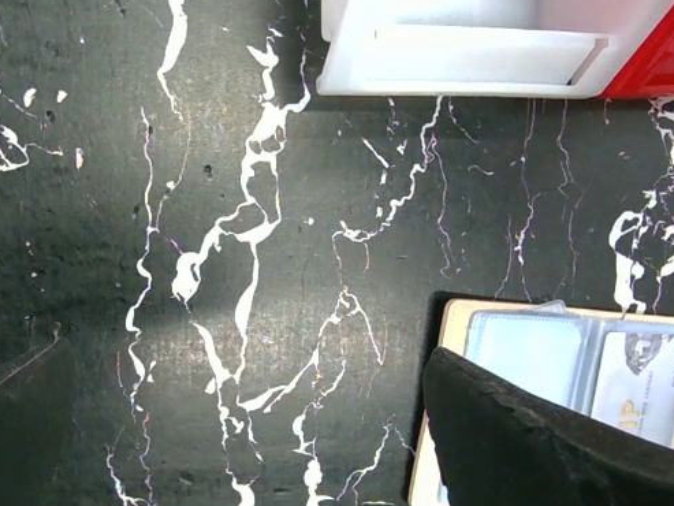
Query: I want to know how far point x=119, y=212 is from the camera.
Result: Roughly 22.9 centimetres from the viewpoint.
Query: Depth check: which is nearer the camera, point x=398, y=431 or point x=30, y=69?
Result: That would be point x=30, y=69.
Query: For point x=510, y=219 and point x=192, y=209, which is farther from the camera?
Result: Point x=510, y=219 is further away.
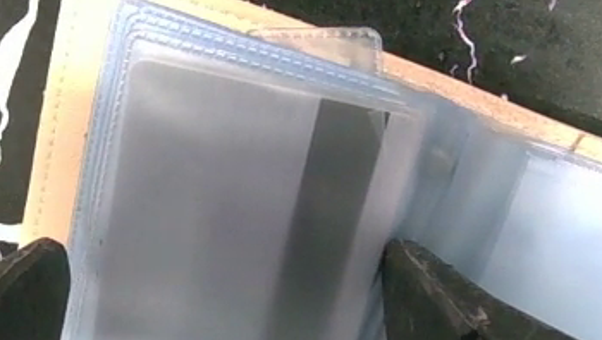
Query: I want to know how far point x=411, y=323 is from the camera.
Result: Roughly 12.4 centimetres from the viewpoint.
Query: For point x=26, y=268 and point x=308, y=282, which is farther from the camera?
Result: Point x=308, y=282 is further away.
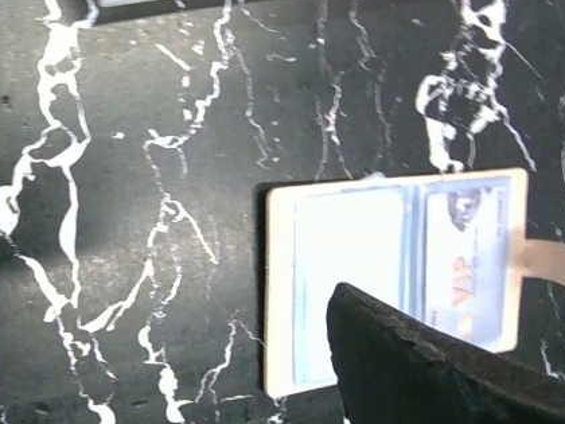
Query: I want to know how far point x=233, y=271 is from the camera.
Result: Roughly 27.7 centimetres from the viewpoint.
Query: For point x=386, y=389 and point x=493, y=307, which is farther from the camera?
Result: Point x=493, y=307 is further away.
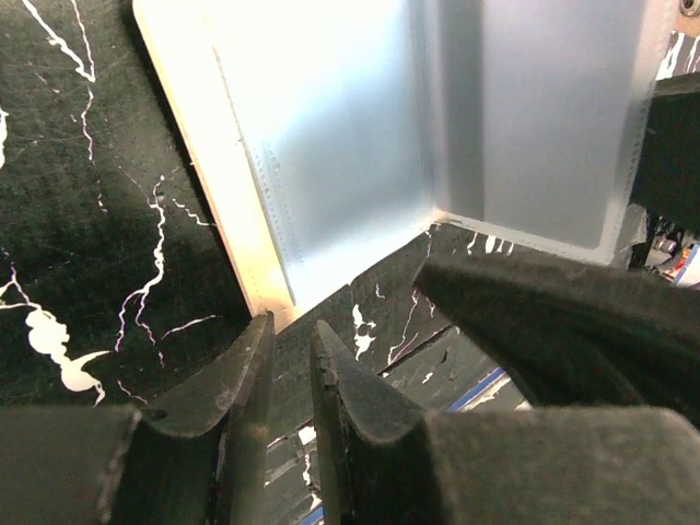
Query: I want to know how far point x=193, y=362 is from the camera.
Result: Roughly 14.0 centimetres from the viewpoint.
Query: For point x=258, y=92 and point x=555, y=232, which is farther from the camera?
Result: Point x=555, y=232 is further away.
